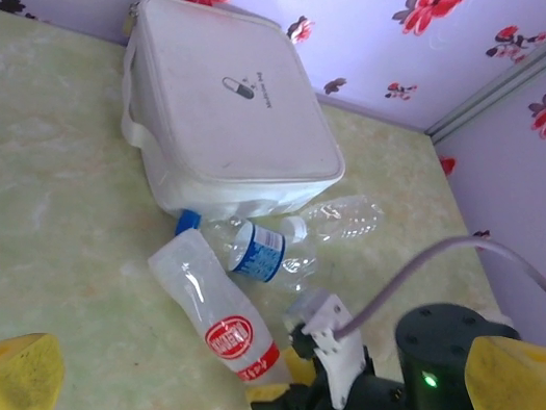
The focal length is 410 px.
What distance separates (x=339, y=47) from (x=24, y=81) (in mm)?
443

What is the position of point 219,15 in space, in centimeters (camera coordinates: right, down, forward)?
(-6.7, -23.8, 50.8)

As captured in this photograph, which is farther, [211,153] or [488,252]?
[488,252]

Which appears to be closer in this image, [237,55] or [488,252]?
[237,55]

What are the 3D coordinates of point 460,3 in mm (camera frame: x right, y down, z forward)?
(278, -299, 611)

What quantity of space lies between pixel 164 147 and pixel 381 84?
1.585ft

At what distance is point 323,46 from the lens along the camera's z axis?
63.1 centimetres

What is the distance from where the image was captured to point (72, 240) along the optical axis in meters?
0.38

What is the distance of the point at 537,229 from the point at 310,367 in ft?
1.89

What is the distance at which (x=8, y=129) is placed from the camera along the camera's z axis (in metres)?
0.40

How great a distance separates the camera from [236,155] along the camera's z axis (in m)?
0.42

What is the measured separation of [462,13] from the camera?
2.061 ft

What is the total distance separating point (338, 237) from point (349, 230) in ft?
0.09

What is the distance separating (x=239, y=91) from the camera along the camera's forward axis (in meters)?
0.47

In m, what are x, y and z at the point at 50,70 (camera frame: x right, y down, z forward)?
(-0.253, -0.153, 0.451)

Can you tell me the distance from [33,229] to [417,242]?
551 millimetres

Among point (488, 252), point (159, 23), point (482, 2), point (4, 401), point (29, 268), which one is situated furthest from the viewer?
point (488, 252)

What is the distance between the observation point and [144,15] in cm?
43.8

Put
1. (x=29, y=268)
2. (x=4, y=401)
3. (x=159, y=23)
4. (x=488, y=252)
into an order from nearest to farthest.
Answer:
(x=4, y=401)
(x=29, y=268)
(x=159, y=23)
(x=488, y=252)

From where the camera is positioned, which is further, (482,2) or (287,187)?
(482,2)

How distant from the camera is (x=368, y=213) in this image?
2.086 feet

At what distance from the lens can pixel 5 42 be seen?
0.44 metres

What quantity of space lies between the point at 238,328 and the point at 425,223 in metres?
0.47
